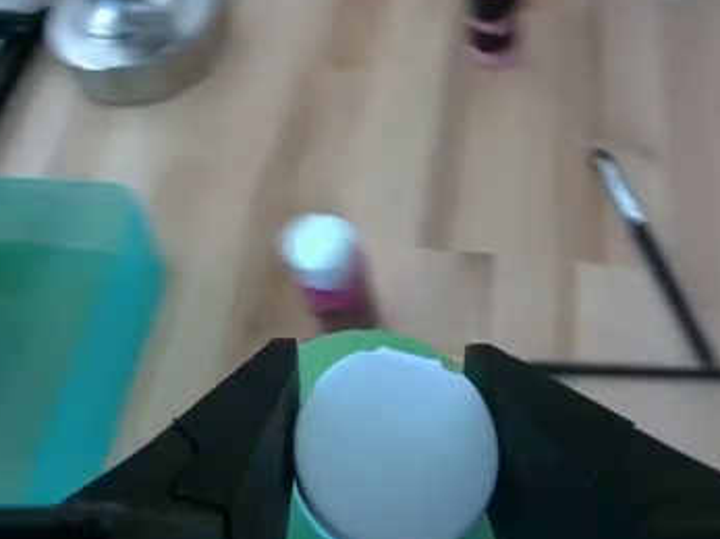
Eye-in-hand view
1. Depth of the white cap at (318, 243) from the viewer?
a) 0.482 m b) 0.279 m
b
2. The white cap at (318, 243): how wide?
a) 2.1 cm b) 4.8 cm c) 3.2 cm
c
